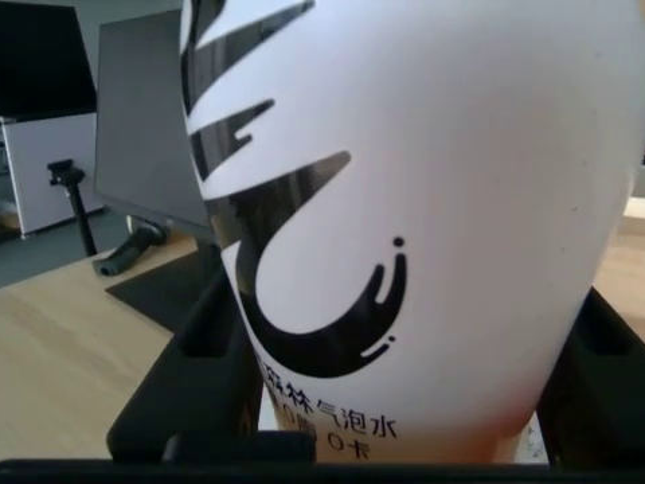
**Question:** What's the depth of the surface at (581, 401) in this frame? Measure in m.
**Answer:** Approximately 0.070 m.

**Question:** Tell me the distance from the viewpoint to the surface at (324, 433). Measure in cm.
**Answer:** About 7.9 cm from the camera.

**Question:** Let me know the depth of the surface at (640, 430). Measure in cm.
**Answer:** Roughly 6.0 cm.

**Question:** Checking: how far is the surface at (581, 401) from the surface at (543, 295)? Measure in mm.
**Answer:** Roughly 23 mm in a straight line.

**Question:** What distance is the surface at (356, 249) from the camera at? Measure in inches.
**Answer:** It's roughly 2.3 in from the lens.

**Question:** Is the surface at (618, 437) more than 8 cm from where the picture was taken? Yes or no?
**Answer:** no

